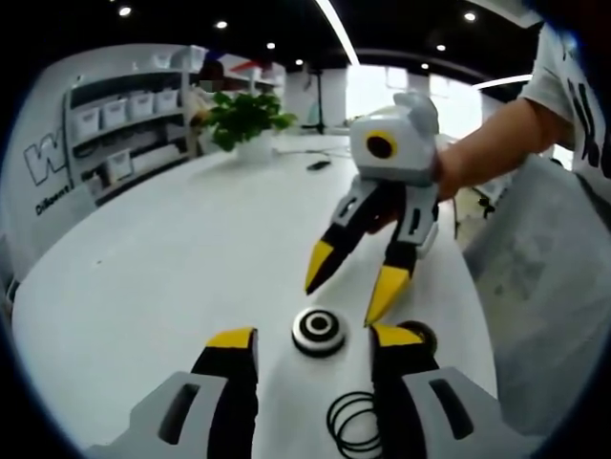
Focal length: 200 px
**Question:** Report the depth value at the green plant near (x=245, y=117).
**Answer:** 602 mm

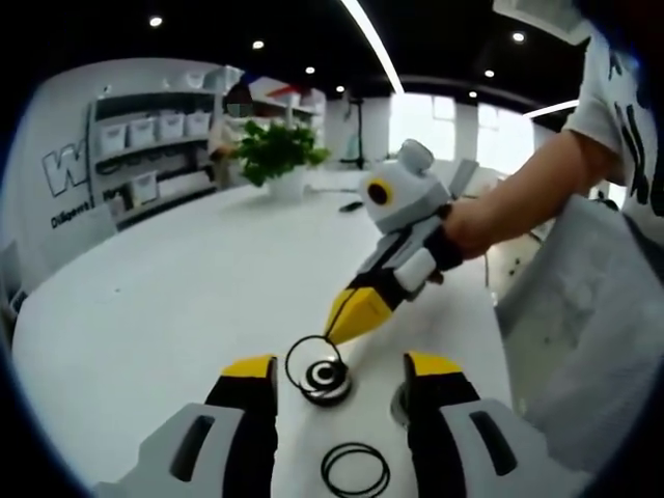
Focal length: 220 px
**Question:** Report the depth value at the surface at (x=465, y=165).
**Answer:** 967 mm

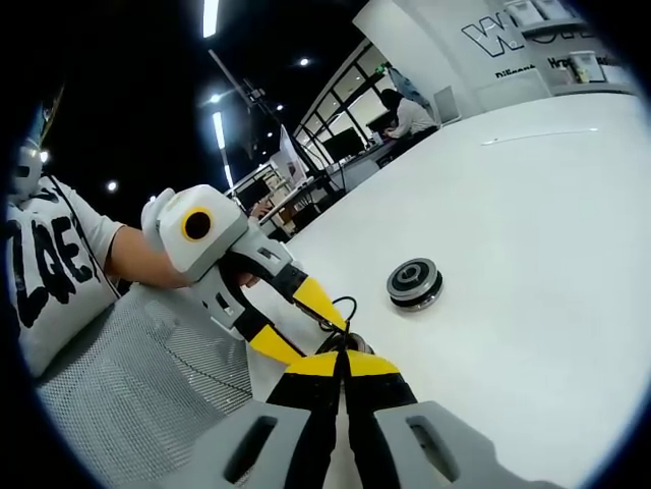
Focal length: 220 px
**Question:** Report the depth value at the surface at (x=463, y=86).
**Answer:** 1421 mm

